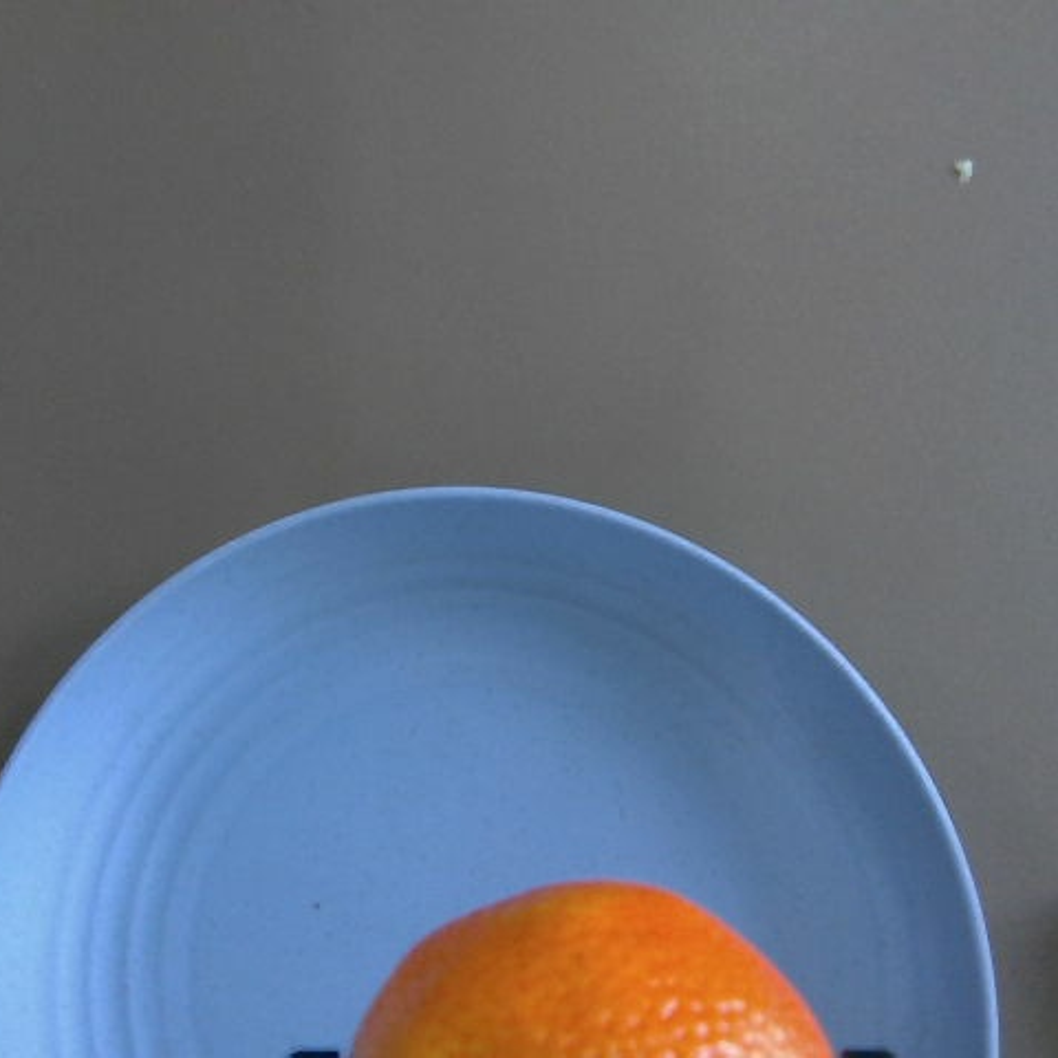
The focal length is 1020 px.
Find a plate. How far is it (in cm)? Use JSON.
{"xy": [450, 726], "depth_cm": 24.5}
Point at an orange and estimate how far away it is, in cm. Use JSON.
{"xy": [598, 975], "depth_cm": 13.2}
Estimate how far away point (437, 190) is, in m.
0.272
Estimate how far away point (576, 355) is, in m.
0.264
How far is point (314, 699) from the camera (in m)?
0.244
